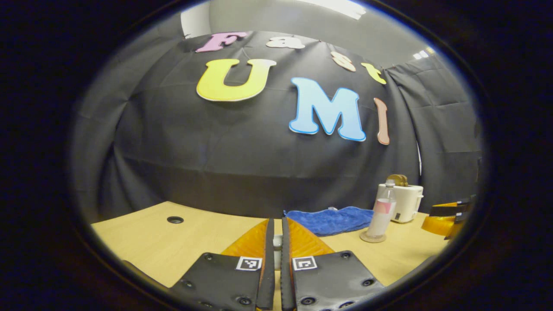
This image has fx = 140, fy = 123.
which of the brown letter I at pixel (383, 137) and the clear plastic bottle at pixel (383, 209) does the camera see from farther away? brown letter I
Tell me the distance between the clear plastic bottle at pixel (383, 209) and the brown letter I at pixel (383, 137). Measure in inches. 21.9
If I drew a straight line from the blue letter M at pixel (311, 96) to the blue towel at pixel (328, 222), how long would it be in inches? 23.5
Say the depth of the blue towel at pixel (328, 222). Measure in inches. 16.4
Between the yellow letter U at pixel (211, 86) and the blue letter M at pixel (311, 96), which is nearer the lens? yellow letter U
